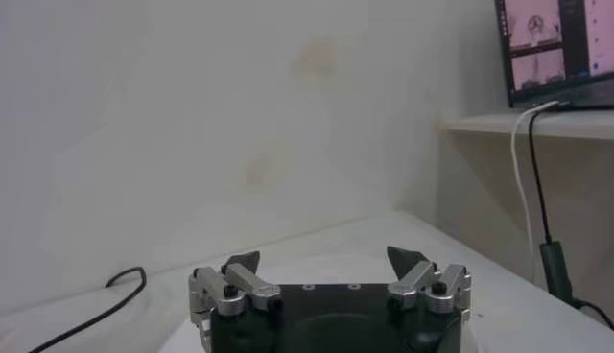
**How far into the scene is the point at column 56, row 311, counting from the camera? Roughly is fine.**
52cm.

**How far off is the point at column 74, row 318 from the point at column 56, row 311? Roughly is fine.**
7cm.

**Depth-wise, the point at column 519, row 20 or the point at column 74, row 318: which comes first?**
The point at column 74, row 318.

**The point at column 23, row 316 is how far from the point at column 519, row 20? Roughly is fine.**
101cm.

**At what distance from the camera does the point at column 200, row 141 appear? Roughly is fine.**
56cm.

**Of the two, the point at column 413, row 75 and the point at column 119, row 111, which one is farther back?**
The point at column 413, row 75.

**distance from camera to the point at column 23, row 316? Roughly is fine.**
53cm.

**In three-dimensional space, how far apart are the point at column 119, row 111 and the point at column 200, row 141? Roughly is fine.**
14cm.

